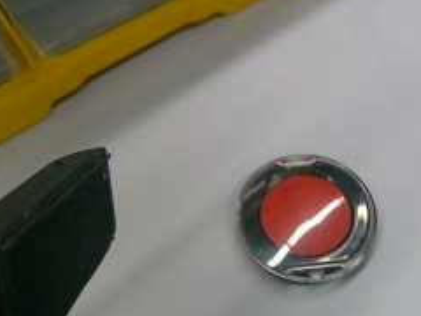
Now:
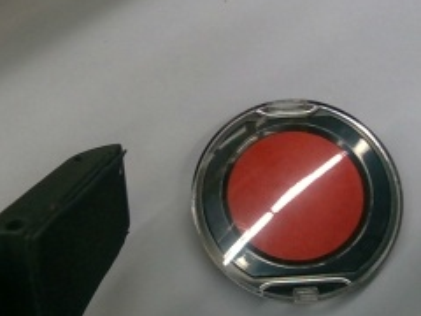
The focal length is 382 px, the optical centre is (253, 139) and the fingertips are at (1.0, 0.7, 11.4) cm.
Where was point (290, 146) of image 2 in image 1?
[301, 185]
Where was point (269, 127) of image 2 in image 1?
[286, 173]
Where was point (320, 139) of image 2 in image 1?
[320, 179]
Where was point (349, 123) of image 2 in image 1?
[340, 169]
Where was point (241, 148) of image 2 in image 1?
[268, 187]
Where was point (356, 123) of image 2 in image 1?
[344, 169]
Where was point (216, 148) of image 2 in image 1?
[251, 188]
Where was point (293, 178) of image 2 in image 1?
[304, 204]
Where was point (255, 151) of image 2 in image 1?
[277, 189]
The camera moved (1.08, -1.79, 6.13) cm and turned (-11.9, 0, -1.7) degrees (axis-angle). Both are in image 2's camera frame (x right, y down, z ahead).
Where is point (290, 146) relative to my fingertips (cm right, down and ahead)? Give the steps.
In image 1: (301, 185)
Lens distortion: small
Without the rotation = (301, 185) rotated by (11.9, 0, 1.7) degrees = (301, 107)
Shift in y = 107 - 146 = -39 px
Pixels from centre = 107 - 139 = -32 px
Depth = (focal length · move down - pixels from centre · move ahead) / shift = (382 · (-1.79) - (-32) · 6.13) / (-39) = (-683.78 - (-196.16)) / (-39) = -487.62 / (-39) = 12.5 cm
Right of the camera = (x - centre x) · depth / focal length = (290 - 253) · 12.5 / 382 = 1.2 cm
Down from the camera = (y - centre y) · depth / focal length = (146 - 139) · 12.5 / 382 = 0.2 cm
From the fingertips = (right, down, depth) - fingertips = (1.2, 0.2, 12.5) - (1.0, 0.7, 11.4) = (0.2, -0.5, 1.1) cm
Between the fingers? maybe
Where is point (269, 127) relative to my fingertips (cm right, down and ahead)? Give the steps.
In image 1: (286, 173)
Lens distortion: small
Without the rotation = (286, 173) rotated by (11.9, 0, 1.7) degrees = (286, 94)
Shift in y = 94 - 127 = -33 px
Pixels from centre = 94 - 139 = -45 px
Depth = (focal length · move down - pixels from centre · move ahead) / shift = (382 · (-1.79) - (-45) · 6.13) / (-33) = (-683.78 - (-275.85)) / (-33) = -407.93 / (-33) = 12.4 cm
Right of the camera = (x - centre x) · depth / focal length = (269 - 253) · 12.4 / 382 = 0.5 cm
Down from the camera = (y - centre y) · depth / focal length = (127 - 139) · 12.4 / 382 = -0.4 cm
From the fingertips = (right, down, depth) - fingertips = (0.5, -0.4, 12.4) - (1.0, 0.7, 11.4) = (-0.5, -1.1, 1.0) cm
Between the fingers? maybe
